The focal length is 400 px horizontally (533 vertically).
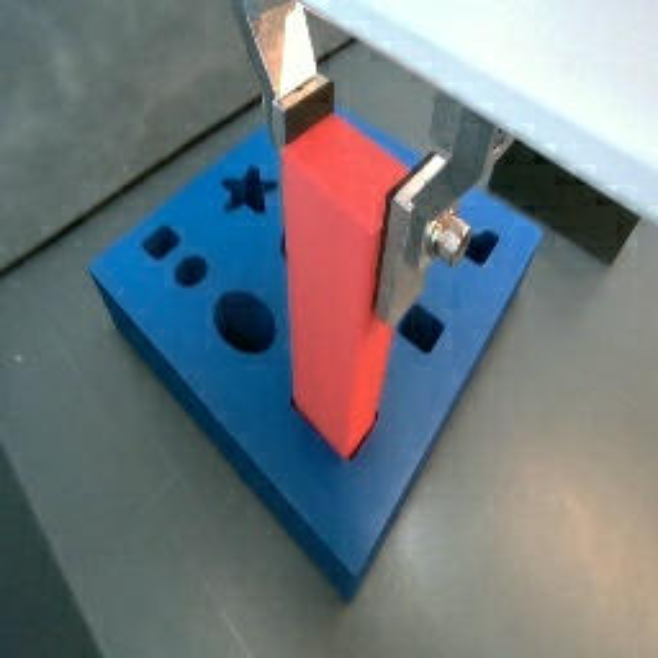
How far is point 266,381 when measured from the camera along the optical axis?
0.230 metres

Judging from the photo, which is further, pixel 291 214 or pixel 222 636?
pixel 222 636

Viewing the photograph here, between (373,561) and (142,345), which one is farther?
(142,345)

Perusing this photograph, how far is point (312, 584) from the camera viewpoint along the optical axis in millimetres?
224

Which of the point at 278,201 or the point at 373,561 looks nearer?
the point at 373,561

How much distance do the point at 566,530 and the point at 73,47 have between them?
475 mm

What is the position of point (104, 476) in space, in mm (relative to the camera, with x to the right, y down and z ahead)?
(-137, 69, 253)

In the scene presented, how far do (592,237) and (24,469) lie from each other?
450 millimetres

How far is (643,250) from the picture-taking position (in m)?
0.351

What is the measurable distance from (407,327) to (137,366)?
195mm

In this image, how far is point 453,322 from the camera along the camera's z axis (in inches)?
9.91

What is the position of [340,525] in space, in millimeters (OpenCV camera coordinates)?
(9, 69, 191)

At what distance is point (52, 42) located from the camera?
1.132ft

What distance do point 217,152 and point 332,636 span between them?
0.349 meters

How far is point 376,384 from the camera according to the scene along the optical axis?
18.8cm

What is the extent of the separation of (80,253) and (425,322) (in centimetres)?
29.3

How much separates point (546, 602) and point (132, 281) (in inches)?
11.35

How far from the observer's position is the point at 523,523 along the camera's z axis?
241 mm

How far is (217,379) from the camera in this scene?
0.230m

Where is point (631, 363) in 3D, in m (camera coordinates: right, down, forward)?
(0.230, 0.018, 0.295)

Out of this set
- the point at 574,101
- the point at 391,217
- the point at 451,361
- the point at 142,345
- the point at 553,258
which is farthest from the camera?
the point at 553,258

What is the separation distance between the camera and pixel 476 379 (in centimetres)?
28.8

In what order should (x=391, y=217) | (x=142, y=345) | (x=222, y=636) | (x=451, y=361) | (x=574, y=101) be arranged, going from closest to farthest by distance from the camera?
1. (x=574, y=101)
2. (x=391, y=217)
3. (x=222, y=636)
4. (x=451, y=361)
5. (x=142, y=345)
